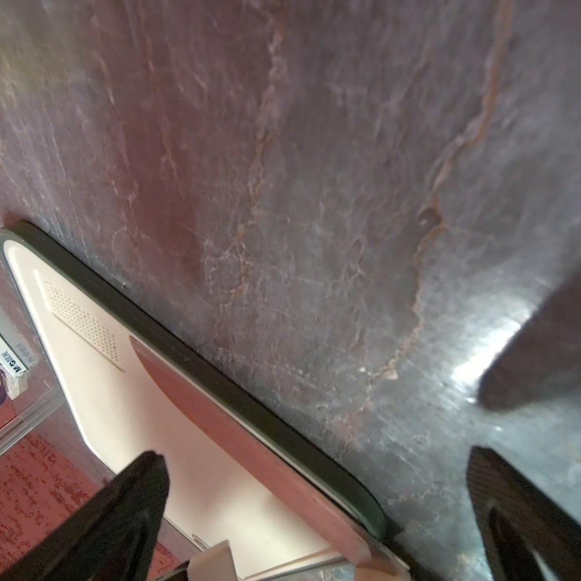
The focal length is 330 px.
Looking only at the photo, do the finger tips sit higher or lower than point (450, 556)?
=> higher
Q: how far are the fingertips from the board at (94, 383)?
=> about 26.0 centimetres
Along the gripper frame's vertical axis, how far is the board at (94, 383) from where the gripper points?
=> down by 10.4 centimetres
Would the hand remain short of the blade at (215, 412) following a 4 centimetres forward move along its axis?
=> yes
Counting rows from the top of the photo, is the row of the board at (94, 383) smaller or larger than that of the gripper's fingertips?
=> smaller
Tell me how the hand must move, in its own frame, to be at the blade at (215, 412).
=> left by 5.4 centimetres; down by 4.7 centimetres; forward by 6.6 centimetres
